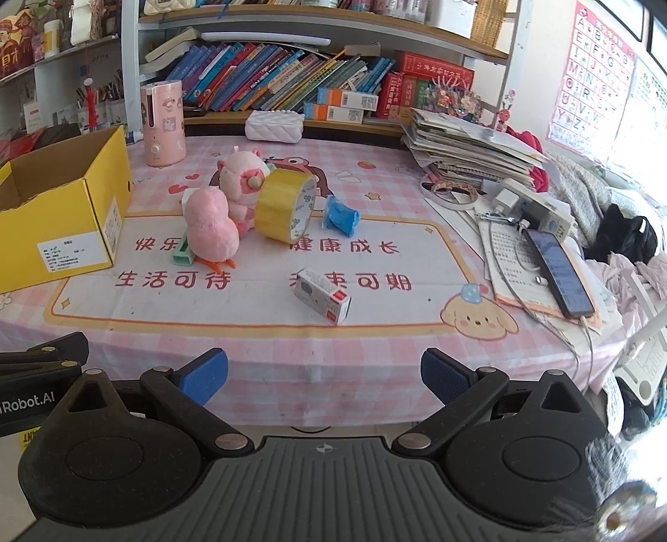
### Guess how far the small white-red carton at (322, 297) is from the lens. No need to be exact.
Somewhere near 28 cm.

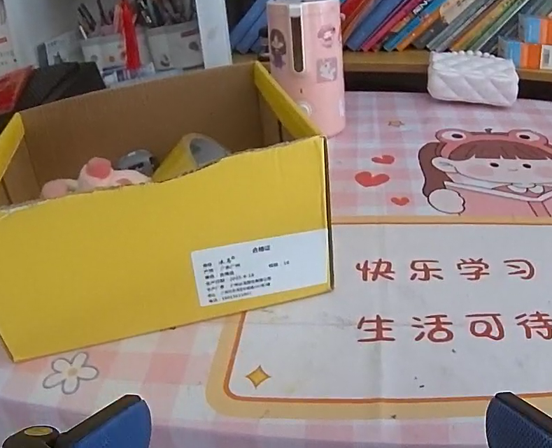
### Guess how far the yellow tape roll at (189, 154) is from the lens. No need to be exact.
Somewhere near 38 cm.

